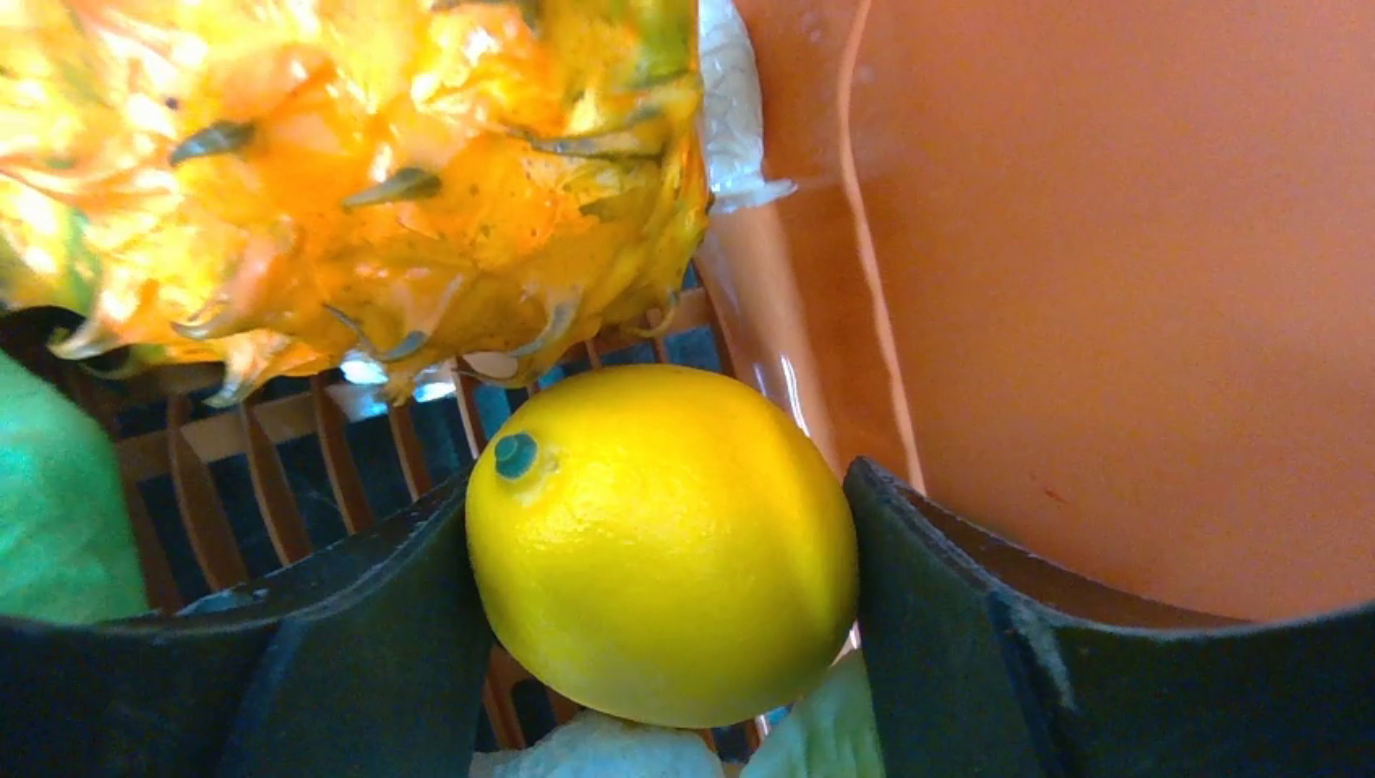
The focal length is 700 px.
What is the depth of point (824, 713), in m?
0.112
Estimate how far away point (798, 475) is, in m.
0.110
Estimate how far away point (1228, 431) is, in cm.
8.3
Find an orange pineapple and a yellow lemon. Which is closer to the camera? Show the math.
Orange pineapple: pixel (357, 162), depth ≈ 7.4 cm
Yellow lemon: pixel (657, 568), depth ≈ 10.0 cm
Compare the depths: 7.4 < 10.0
Answer: orange pineapple
